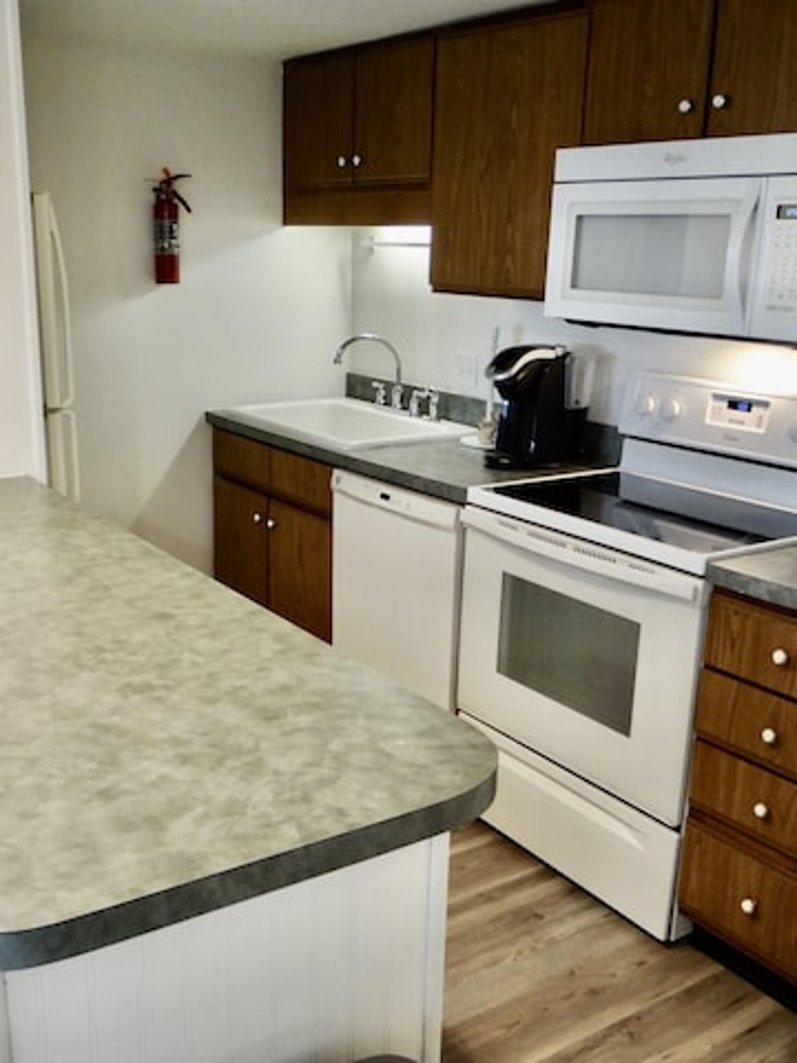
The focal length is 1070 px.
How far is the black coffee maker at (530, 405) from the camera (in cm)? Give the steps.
Edges: (536, 344), (536, 466)
True size ~ 35.3 cm
Size in pixels = 466 - 344 = 122 px
Distance = focal length * true size / size in pixels = 1070 * 35.3 / 122 = 309.6 cm
